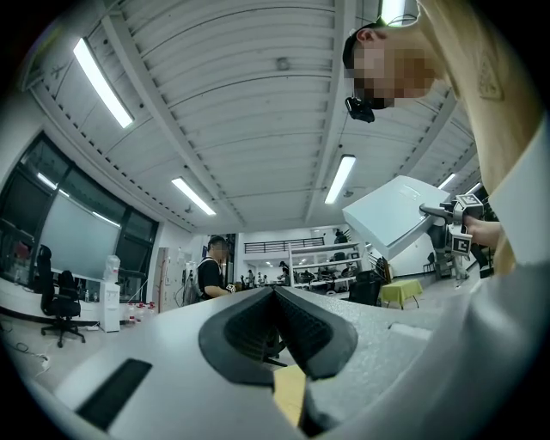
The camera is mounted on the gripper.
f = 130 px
Between the spot at pixel column 163, row 238 and the spot at pixel column 195, row 224, which is further from where the shot was taken?
The spot at pixel column 195, row 224 is further.
Which is the more faraway one, the spot at pixel column 309, row 192 or the spot at pixel column 169, row 155?
The spot at pixel column 309, row 192 is more distant.
Under 4 m from the camera, the spot at pixel column 242, row 267?
no
Does the spot at pixel column 178, row 120 or the spot at pixel column 317, row 201 sit farther from the camera?
the spot at pixel column 317, row 201
